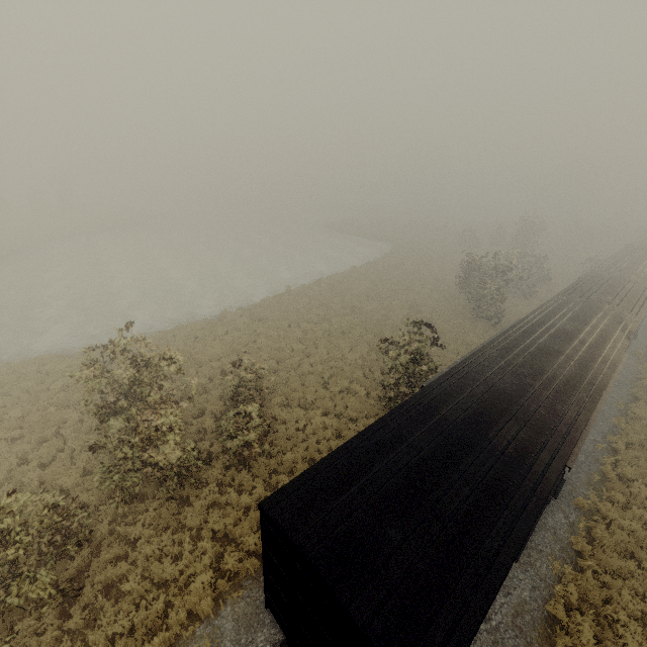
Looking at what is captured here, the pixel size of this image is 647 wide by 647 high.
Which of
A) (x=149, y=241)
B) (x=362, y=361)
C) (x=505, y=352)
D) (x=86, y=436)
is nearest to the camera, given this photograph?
(x=505, y=352)

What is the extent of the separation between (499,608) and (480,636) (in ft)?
3.25

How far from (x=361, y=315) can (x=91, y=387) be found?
1864 centimetres

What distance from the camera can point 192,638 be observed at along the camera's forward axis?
26.2 ft

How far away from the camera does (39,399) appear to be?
15.1 metres

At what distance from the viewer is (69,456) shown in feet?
42.2

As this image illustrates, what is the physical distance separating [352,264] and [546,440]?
1361 inches

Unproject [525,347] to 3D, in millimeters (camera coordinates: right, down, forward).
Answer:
(6970, 821, 11180)

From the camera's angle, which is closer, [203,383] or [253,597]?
[253,597]

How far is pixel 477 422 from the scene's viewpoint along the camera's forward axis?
25.1 ft

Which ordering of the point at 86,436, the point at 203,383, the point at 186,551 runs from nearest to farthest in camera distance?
the point at 186,551 < the point at 86,436 < the point at 203,383

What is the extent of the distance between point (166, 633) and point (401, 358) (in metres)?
10.6

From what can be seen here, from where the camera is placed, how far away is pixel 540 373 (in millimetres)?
9688

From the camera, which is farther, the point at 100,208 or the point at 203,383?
the point at 100,208

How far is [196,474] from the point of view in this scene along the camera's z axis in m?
12.3

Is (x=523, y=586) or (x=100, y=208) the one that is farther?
(x=100, y=208)
